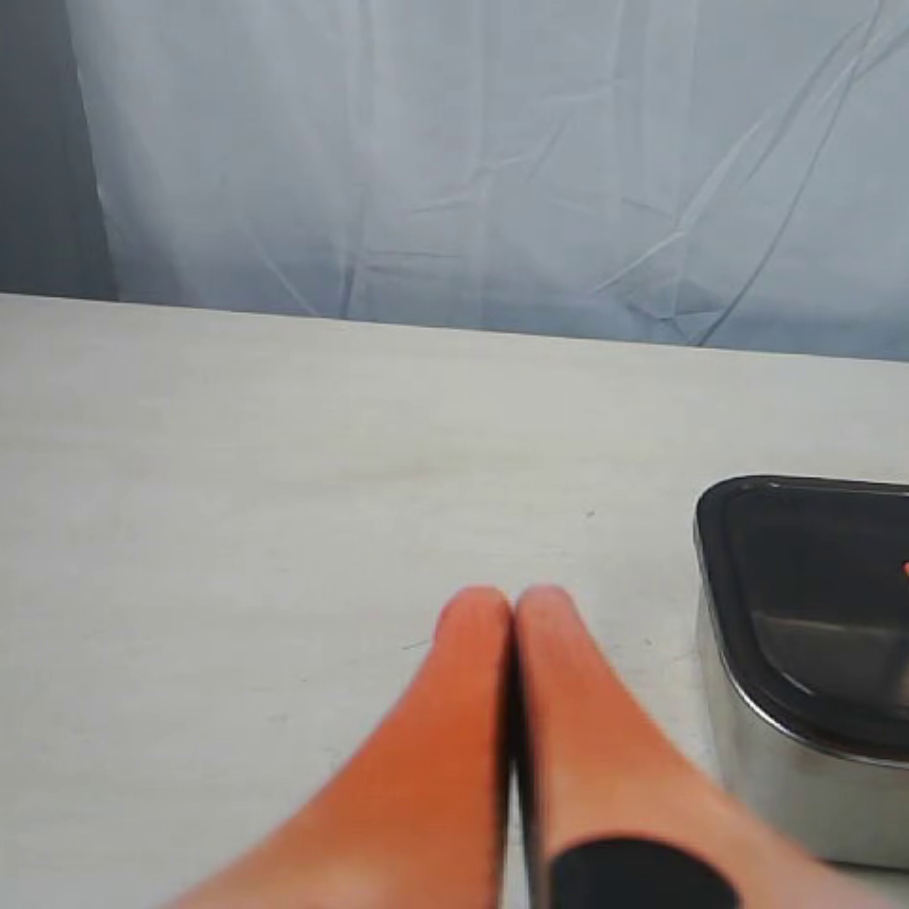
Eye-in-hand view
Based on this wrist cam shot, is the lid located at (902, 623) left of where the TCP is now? No
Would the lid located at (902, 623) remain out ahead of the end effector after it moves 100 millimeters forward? Yes
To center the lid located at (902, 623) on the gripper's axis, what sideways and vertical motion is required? 135 millimeters to the right, 108 millimeters down
